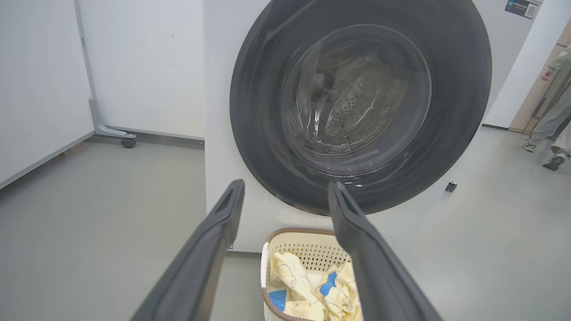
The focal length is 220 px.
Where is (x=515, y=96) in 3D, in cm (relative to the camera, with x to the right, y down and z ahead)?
(309.6, -79.1, 279.5)

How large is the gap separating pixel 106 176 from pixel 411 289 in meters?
1.090

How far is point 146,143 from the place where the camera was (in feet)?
3.734

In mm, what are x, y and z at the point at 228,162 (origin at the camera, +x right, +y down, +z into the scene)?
(-121, 17, 475)

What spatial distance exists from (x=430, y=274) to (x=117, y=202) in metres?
1.053

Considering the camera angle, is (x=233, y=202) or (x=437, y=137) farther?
(x=437, y=137)

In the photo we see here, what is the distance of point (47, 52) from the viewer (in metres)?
0.713

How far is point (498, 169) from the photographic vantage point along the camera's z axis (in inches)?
60.45

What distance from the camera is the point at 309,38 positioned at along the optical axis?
0.370 metres

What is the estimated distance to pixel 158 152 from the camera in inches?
42.22

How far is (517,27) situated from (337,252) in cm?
60.9

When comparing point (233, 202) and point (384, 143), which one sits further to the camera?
point (384, 143)

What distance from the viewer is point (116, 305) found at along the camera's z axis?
1.538 ft

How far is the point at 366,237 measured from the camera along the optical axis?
0.075 meters

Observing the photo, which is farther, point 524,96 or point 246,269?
point 524,96

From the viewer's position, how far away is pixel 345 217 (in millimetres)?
84

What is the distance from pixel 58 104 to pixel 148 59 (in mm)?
375

